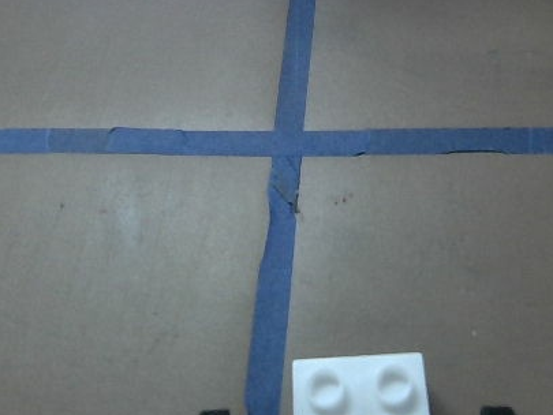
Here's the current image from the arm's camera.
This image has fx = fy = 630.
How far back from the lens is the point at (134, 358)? 183 mm
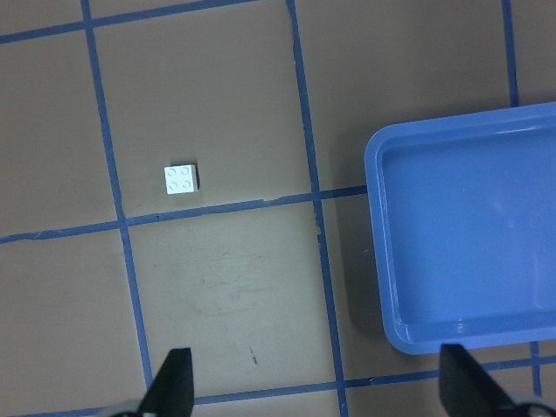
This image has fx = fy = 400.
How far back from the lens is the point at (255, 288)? 501 mm
